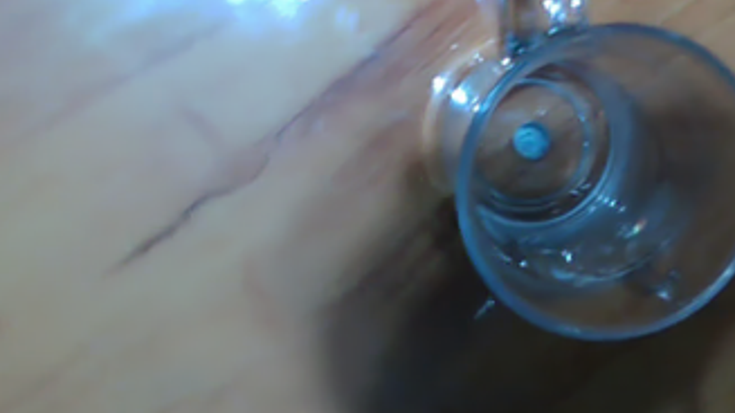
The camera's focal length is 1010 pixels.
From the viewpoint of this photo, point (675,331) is 43.3 cm away.
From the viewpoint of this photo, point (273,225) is 41.6 cm away.
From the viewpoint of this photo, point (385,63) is 40.8 cm away.
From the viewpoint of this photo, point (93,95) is 40.4 cm away.
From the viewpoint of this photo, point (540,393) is 43.4 cm away.
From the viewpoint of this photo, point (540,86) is 41.0 cm away.
